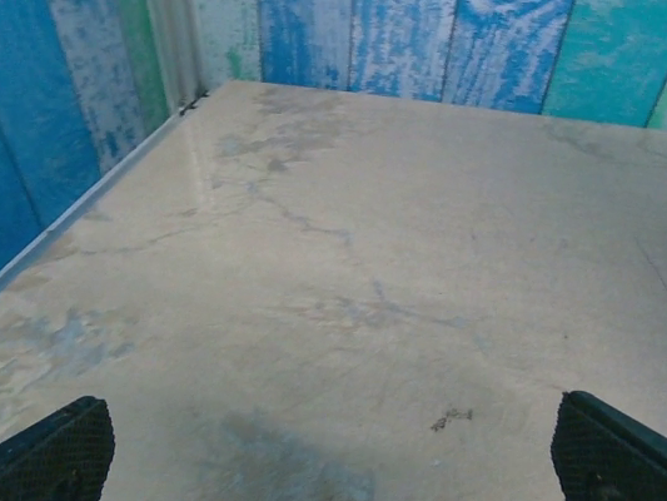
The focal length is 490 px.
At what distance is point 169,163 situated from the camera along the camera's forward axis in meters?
0.383

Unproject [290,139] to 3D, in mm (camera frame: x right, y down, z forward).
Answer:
(-36, -94, 414)

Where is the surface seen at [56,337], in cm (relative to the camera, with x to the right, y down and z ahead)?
(-14.5, 4.6, 25.3)

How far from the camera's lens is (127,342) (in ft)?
0.824

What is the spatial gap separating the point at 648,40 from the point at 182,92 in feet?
1.463

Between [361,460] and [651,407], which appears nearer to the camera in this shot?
[361,460]

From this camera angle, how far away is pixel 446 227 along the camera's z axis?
0.327 metres

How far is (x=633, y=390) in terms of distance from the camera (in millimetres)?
234

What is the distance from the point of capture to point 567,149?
40.8 cm

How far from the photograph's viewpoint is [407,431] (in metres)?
0.217

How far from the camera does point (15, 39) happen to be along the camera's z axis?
33.1cm

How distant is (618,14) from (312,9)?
0.269 metres

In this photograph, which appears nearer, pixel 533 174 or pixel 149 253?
pixel 149 253

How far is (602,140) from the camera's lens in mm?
420

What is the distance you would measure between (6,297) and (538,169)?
0.375 m

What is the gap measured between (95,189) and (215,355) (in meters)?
0.264

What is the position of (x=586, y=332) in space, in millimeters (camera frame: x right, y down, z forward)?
(135, 44, 261)

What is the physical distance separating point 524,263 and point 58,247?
293mm

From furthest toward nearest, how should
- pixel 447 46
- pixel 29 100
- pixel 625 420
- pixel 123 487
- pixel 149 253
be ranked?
pixel 447 46 > pixel 29 100 > pixel 149 253 > pixel 123 487 > pixel 625 420

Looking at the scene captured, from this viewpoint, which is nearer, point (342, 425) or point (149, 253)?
point (342, 425)

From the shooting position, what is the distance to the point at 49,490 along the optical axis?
7.6 centimetres

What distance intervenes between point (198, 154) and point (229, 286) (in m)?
0.156

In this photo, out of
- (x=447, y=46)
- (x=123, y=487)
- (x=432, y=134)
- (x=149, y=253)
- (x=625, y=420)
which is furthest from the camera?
(x=447, y=46)
